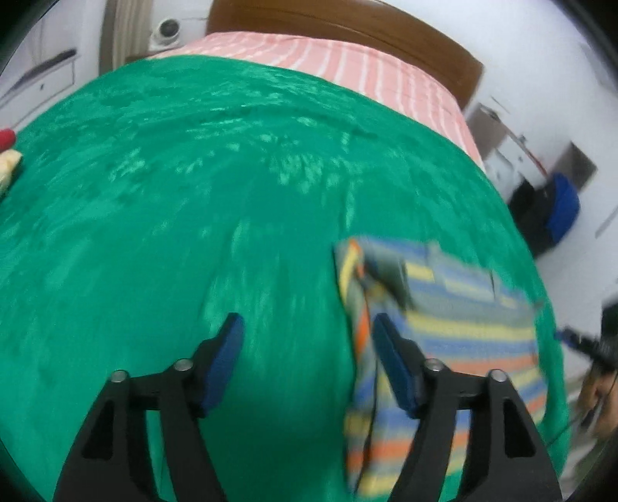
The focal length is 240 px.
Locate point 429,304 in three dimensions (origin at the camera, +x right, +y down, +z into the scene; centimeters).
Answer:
(13.2, 5.3, 22.8)

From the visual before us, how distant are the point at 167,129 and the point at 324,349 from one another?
0.341m

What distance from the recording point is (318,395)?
0.149 meters

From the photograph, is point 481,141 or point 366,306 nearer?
point 366,306

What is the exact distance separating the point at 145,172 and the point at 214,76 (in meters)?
0.425

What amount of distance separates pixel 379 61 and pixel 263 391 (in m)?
1.376

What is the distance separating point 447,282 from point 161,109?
0.510 metres

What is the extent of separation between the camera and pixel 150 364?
12.3 cm

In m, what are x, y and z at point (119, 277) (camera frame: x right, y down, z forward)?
(-0.150, 0.017, 0.147)

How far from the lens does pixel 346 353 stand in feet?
0.573

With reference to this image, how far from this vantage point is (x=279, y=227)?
225 mm

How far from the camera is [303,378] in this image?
0.153m

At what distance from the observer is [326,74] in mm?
801

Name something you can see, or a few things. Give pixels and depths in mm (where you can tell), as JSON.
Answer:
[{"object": "green bedspread", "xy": [192, 192], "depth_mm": 216}, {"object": "wooden headboard", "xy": [347, 34]}, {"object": "striped garment", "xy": [463, 328], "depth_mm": 224}]

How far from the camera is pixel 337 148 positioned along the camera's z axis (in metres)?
0.358

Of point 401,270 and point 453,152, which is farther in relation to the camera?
point 453,152

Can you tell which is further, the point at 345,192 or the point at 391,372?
the point at 345,192

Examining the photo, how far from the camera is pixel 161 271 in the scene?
163mm
